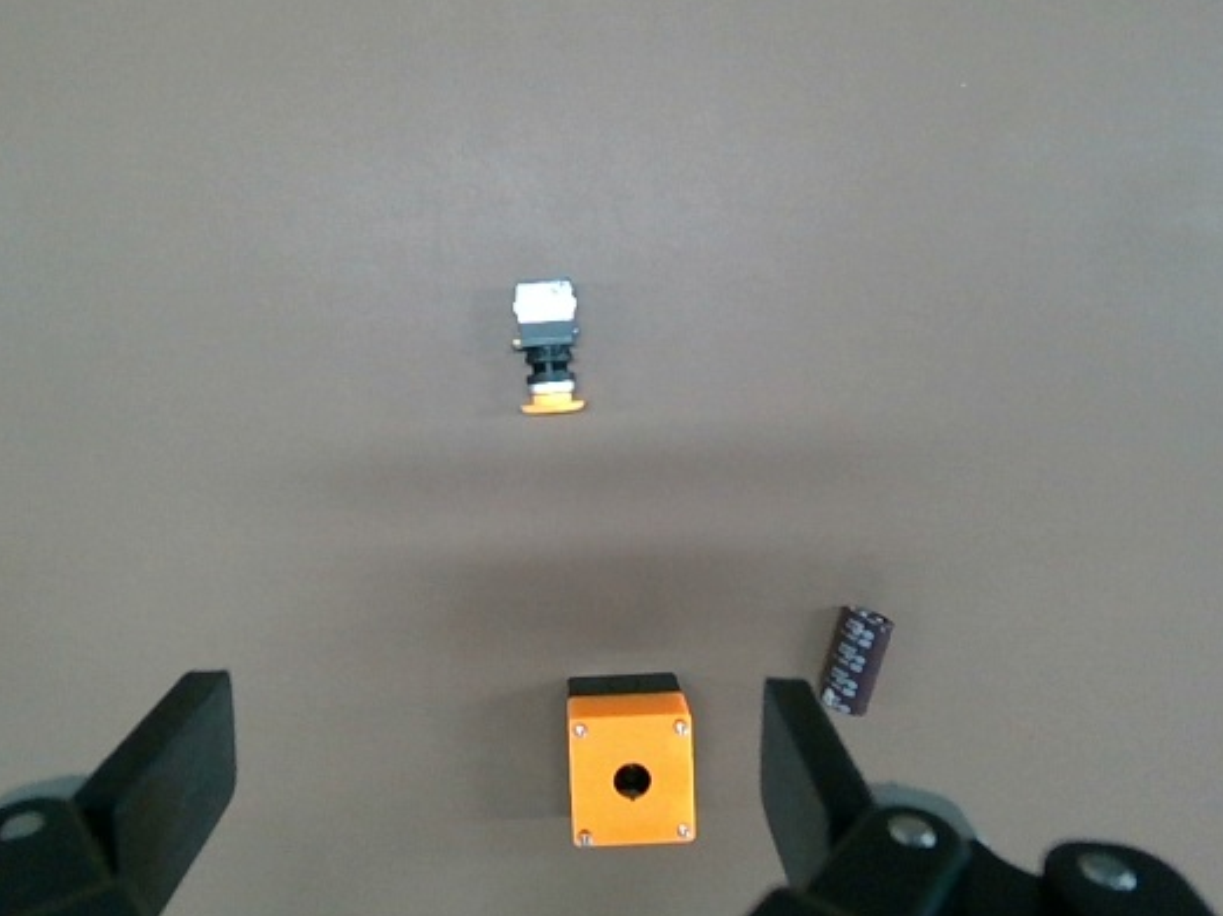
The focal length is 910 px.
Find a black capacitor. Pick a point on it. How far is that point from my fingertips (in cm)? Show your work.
Where the fingertips would meet: pixel (506, 701), depth: about 16.4 cm
Black capacitor: pixel (856, 654), depth: about 57.0 cm
Forward = object depth - fingertip depth = 57.0 - 16.4 = 40.6 cm
Right of the fingertips: about 19.4 cm
Down from the fingertips: about 11.9 cm
Straight-line distance = sqrt(forward^2 + right^2 + down^2) = sqrt(40.6^2 + 19.4^2 + 11.9^2) = 46.5 cm
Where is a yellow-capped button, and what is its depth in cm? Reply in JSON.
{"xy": [554, 357], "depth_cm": 54.7}
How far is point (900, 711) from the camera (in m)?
0.59
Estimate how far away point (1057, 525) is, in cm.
58.4
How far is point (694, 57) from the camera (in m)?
0.56
